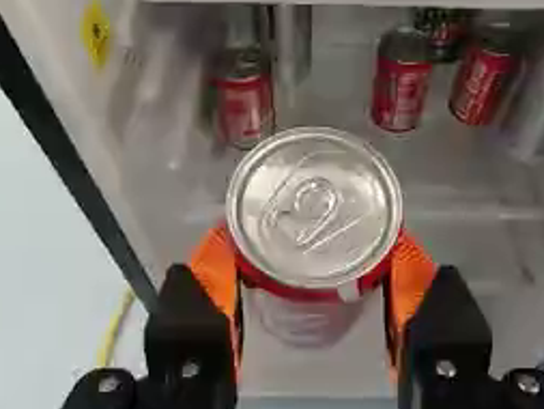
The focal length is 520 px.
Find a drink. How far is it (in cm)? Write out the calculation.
Pixel: (489, 67)
Edge pixels: (460, 121), (508, 25)
Size in pixels = sqrt((508 - 460)^2 + (121 - 25)^2) = 107 px
Actual size: about 10.9 cm
Distance from the camera = focal length * actual size / size in pixels = 520 * 10.9 / 107 = 53.0 cm
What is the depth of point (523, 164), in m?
0.552
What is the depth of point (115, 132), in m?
0.312
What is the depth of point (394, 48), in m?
0.521
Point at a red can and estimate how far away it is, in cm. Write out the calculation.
Pixel: (403, 54)
Edge pixels: (395, 132), (408, 27)
Size in pixels = sqrt((408 - 395)^2 + (132 - 27)^2) = 106 px
Actual size: about 11.1 cm
Distance from the camera = focal length * actual size / size in pixels = 520 * 11.1 / 106 = 54.5 cm
